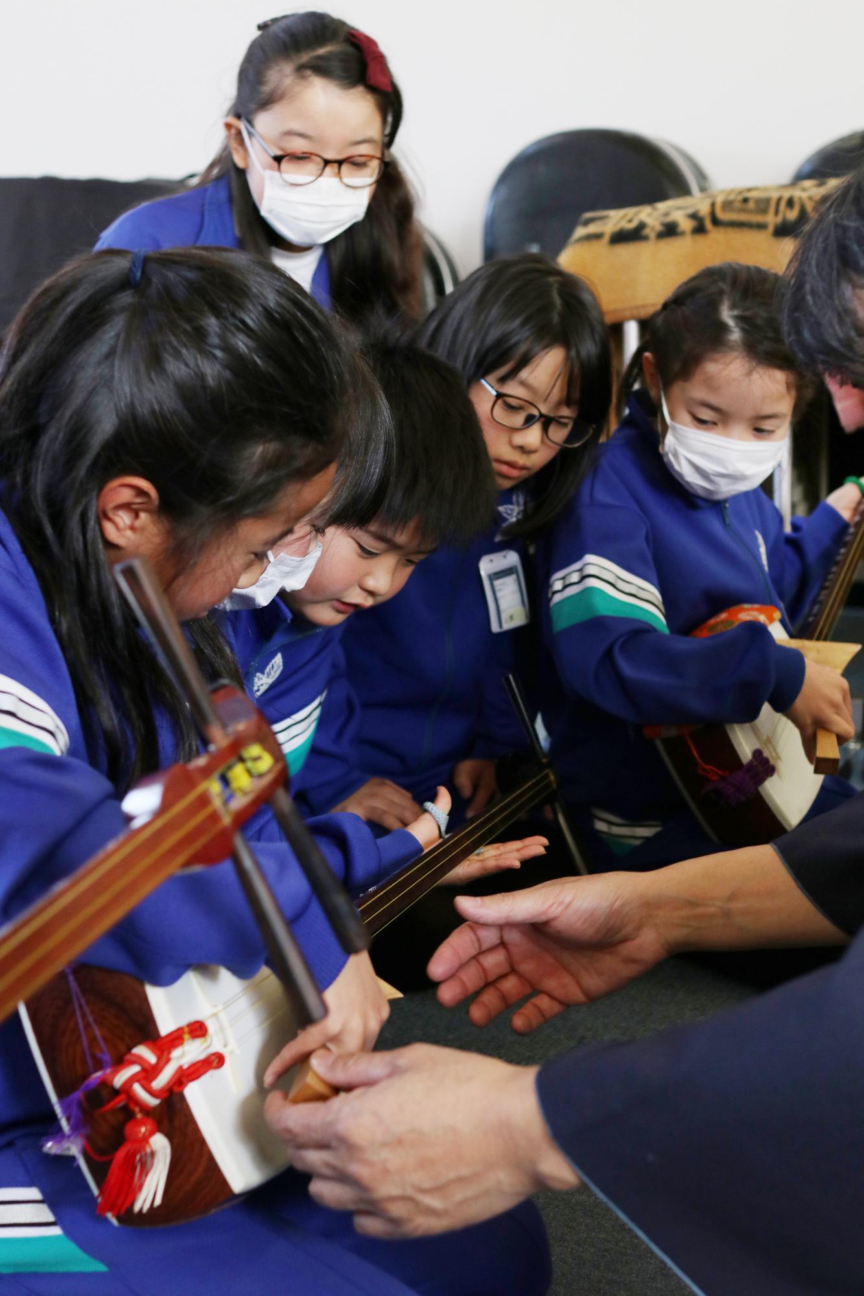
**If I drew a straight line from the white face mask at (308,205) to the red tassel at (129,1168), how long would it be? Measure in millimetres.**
995 millimetres

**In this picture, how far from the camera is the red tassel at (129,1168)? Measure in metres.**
1.019 metres

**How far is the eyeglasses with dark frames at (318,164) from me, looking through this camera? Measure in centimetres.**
167.2 centimetres

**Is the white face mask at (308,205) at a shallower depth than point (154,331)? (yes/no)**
No

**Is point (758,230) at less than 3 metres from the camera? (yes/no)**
Yes

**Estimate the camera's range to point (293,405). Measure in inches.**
42.8 inches

